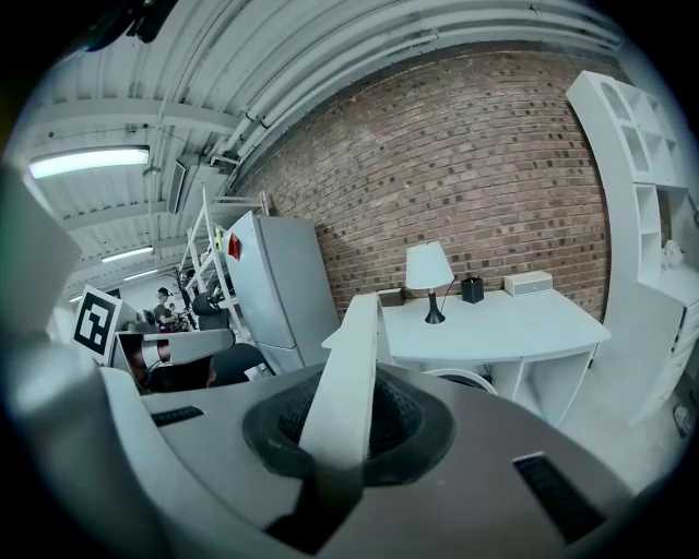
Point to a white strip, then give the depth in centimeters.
column 356, row 348, 9.7 cm
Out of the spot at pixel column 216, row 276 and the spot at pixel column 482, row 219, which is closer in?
the spot at pixel column 482, row 219
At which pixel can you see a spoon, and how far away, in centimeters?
no spoon in this image
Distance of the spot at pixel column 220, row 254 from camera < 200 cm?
yes
